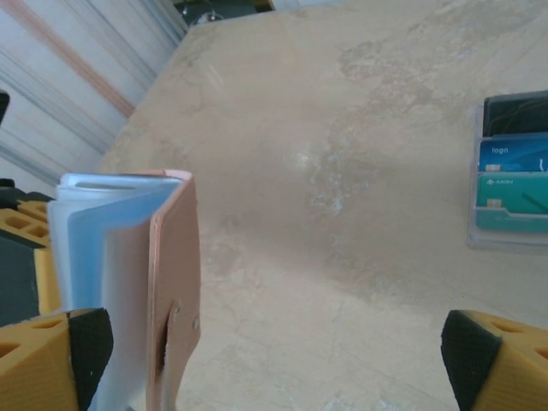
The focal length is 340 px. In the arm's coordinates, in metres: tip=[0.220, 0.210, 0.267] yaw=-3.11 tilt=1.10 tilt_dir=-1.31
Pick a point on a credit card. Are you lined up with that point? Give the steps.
Credit card: pixel (512, 151)
Going straight down, the gripper lands at: (401, 392)
Gap right in the picture ≈ 0.136 m
Gap up in the picture ≈ 0.175 m
Picture right, in the arm's axes = (cos(yaw), sin(yaw)) = (cos(-3.11), sin(-3.11)) = (-1.000, -0.032)
Picture up, in the arm's axes = (-sin(yaw), cos(yaw)) = (0.032, -1.000)
Move = gap right × picture right + gap up × picture up = 0.136 × (-1.000, -0.032) + 0.175 × (0.032, -1.000) = (-0.130, -0.179) m
New position = tip + move = (0.220, 0.210) + (-0.130, -0.179) = (0.090, 0.031) m
Distance to move = √((-0.130)² + (-0.179)²) = 0.221 m
Lined up (within 0.02 m)? 0.221 ≥ 0.02, so no
